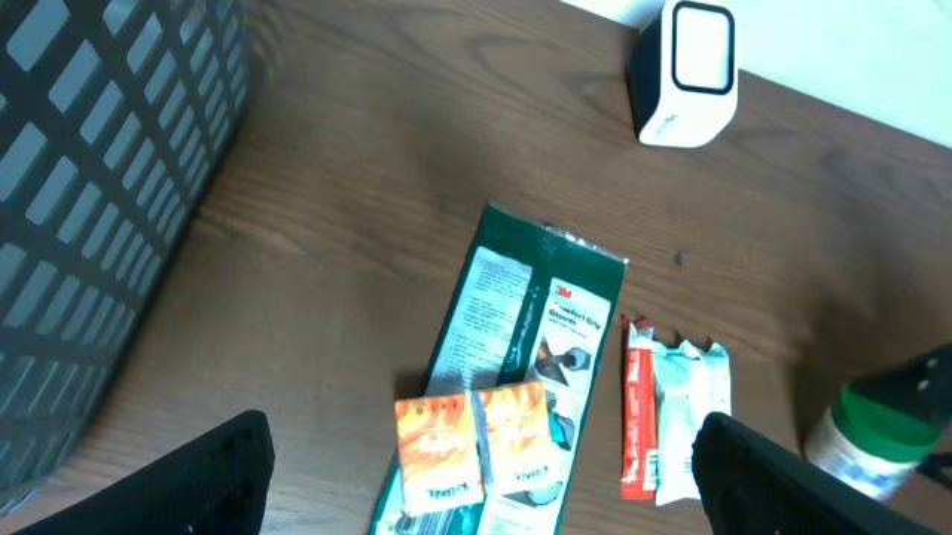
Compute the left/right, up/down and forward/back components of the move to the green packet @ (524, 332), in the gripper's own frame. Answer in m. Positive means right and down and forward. +0.036, +0.152, +0.267
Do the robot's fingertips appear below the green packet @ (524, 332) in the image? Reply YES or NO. YES
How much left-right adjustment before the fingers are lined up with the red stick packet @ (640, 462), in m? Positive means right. +0.132
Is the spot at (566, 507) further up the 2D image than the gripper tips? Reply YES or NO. NO
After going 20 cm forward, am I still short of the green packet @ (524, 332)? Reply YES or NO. YES
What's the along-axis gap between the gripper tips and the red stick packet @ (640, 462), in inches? 8.4
